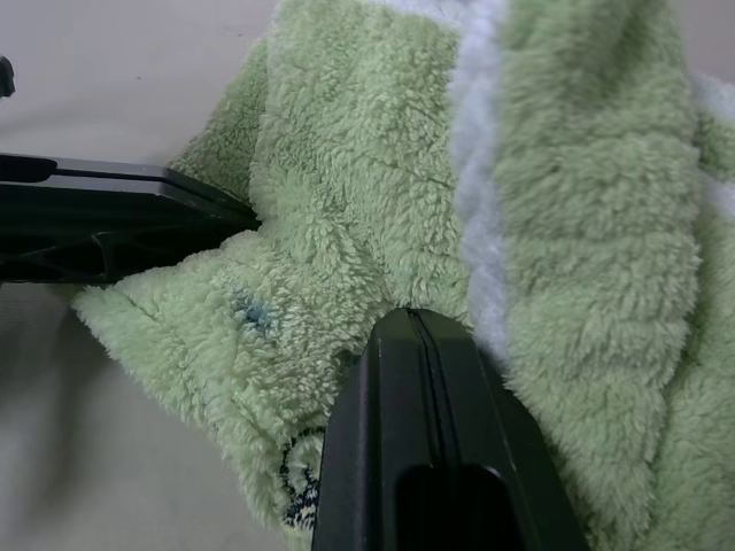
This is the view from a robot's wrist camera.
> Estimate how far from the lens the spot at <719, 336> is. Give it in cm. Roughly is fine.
7
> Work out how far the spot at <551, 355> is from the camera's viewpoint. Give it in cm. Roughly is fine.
7
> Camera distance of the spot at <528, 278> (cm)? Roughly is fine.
7
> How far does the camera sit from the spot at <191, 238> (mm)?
109
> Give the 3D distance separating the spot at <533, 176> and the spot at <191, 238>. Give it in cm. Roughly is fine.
8
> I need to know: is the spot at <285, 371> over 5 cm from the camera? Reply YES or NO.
YES.
